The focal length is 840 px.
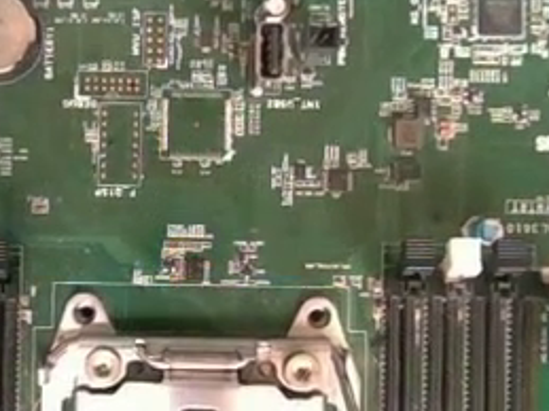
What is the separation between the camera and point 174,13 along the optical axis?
20.5 centimetres

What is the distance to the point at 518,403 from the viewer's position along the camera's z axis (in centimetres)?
20.4

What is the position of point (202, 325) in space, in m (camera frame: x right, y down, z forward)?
(-0.017, 0.029, 0.200)

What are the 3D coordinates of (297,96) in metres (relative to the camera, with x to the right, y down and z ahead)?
(0.005, -0.026, 0.207)

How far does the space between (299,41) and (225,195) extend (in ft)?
0.136

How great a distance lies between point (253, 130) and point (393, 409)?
2.92 inches

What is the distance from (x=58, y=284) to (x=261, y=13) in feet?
0.263

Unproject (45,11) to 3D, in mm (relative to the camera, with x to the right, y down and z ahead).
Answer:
(-56, -47, 201)

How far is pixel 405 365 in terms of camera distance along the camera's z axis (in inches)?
8.01

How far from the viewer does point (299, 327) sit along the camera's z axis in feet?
0.663

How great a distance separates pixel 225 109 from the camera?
0.205m

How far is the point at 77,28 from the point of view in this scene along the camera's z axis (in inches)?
7.93

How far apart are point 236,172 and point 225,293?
29mm

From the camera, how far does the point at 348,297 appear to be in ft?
0.675

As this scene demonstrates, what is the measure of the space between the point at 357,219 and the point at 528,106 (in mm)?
50

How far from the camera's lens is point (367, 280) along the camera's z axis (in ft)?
0.677

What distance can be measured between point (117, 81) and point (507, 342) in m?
0.112

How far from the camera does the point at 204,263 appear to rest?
0.201 m
